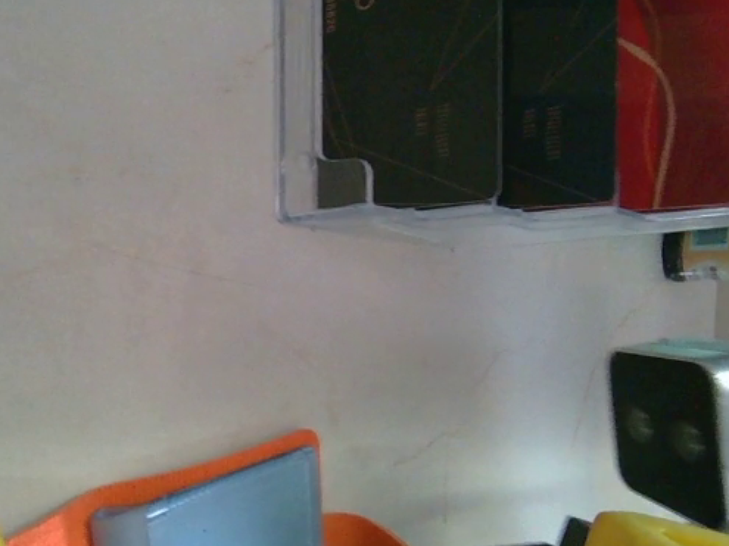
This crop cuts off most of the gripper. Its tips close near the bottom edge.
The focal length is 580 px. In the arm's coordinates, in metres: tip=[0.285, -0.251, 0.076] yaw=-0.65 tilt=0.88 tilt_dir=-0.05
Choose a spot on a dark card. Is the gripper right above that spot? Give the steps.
Dark card: at (411, 49)
Where the gripper would land: (113, 478)
Offset right in the picture ≈ 0.072 m
Offset up in the picture ≈ 0.113 m
Picture right, in the arm's axes = (cos(yaw), sin(yaw)) = (cos(-0.65), sin(-0.65)) = (0.796, -0.605)
Picture up, in the arm's axes = (-sin(yaw), cos(yaw)) = (0.605, 0.796)
Move = offset right × picture right + offset up × picture up = 0.072 × (0.796, -0.605) + 0.113 × (0.605, 0.796) = (0.126, 0.046) m
Goal = tip + move = (0.285, -0.251) + (0.126, 0.046) = (0.411, -0.205) m
Length of the move = √(0.126² + 0.046²) = 0.134 m
Lined up (within 0.02 m)? 0.134 ≥ 0.02, so no
